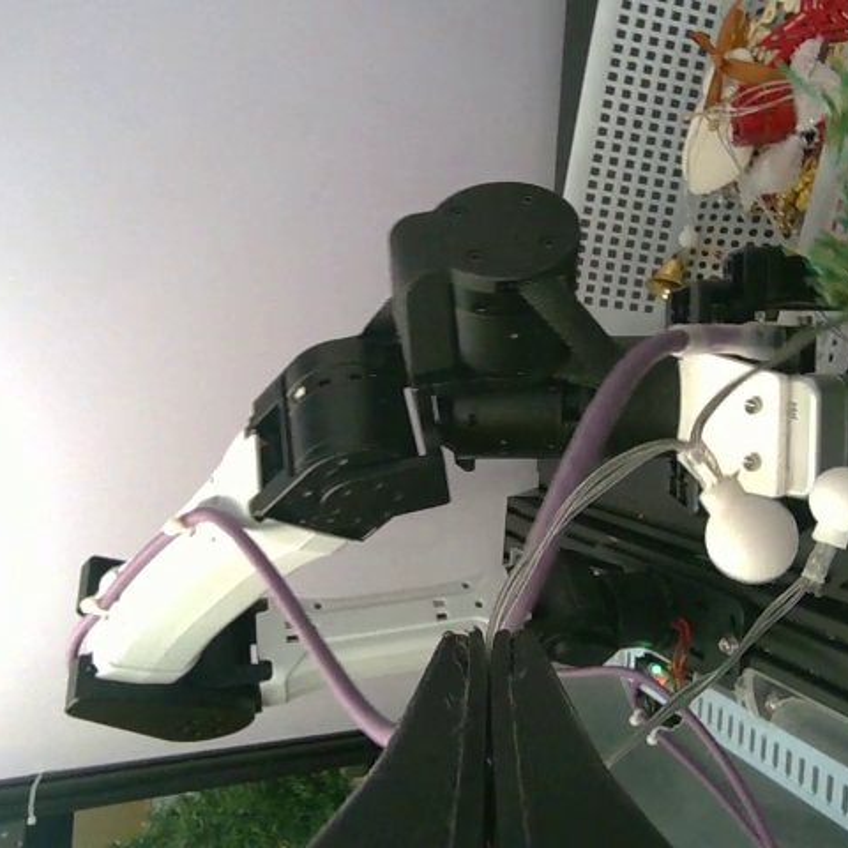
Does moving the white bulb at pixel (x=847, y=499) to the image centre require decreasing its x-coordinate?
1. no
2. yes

2. yes

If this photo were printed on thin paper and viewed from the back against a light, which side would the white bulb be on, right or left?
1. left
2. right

1. left

